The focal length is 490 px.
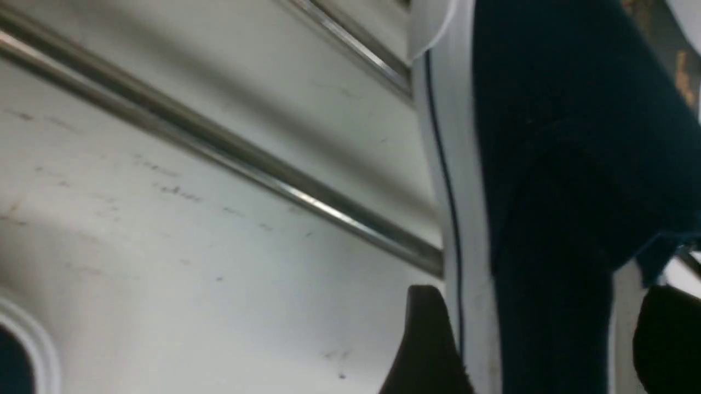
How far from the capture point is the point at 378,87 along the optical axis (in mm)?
284

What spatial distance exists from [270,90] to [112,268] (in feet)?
0.352

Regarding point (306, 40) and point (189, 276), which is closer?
point (189, 276)

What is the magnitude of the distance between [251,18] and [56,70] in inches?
3.54

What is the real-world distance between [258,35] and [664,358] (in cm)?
20.6

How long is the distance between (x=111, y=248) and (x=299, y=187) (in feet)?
0.291

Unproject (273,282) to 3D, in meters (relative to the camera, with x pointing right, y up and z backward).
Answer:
(-0.037, -0.037, -0.230)

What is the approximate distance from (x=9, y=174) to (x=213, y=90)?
0.277 ft

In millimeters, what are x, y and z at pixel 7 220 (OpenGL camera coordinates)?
(-116, -6, -167)

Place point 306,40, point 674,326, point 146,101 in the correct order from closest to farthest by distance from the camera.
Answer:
point 674,326, point 146,101, point 306,40

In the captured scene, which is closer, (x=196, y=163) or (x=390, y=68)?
(x=196, y=163)

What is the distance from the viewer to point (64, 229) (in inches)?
6.99

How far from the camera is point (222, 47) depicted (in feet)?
0.732

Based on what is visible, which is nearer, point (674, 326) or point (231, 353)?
point (674, 326)

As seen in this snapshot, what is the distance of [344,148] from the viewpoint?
0.262 m

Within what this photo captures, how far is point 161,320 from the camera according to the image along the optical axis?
19.5 cm

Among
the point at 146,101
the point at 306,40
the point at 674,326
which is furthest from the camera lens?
the point at 306,40

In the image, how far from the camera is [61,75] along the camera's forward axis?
0.182 metres

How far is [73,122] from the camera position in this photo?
18.4 cm

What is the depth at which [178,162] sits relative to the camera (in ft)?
0.685

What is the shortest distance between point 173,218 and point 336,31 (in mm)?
134

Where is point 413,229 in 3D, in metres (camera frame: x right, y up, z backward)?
(0.035, -0.015, -0.288)

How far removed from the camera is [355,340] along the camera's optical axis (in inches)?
10.15
